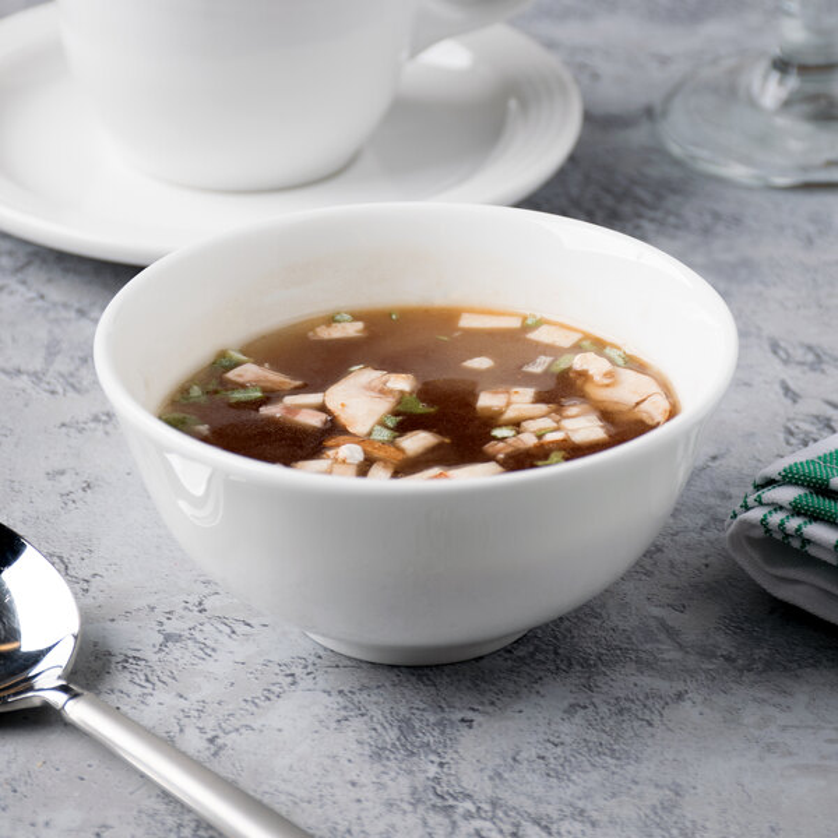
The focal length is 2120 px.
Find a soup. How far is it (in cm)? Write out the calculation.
Location: (419, 395)
Edges: (164, 408), (671, 391)
Apparent size = √((671 − 164)² + (408 − 391)²) = 507 px
Actual size ≈ 10.0 cm
Depth = focal length × actual size / apparent size = 2120 × 10.0 / 507 = 41.8 cm
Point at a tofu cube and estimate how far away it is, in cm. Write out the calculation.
Location: (489, 320)
Edges: (458, 321), (520, 321)
Apparent size = 520 − 458 = 62 px
Actual size ≈ 1.3 cm
Depth = focal length × actual size / apparent size = 2120 × 1.3 / 62 = 44.5 cm
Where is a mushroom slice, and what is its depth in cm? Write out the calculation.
Location: (625, 391)
Edges: (573, 369), (671, 412)
Apparent size = √((671 − 573)² + (412 − 369)²) = 107 px
Actual size ≈ 2.1 cm
Depth = focal length × actual size / apparent size = 2120 × 2.1 / 107 = 41.6 cm
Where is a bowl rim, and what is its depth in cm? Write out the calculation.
Location: (390, 486)
Edges: (99, 369), (736, 358)
Apparent size = √((736 − 99)² + (369 − 358)²) = 637 px
Actual size ≈ 11.1 cm
Depth = focal length × actual size / apparent size = 2120 × 11.1 / 637 = 36.9 cm
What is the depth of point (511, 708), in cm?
39.4
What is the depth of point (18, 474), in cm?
46.8
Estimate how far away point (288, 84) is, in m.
0.55
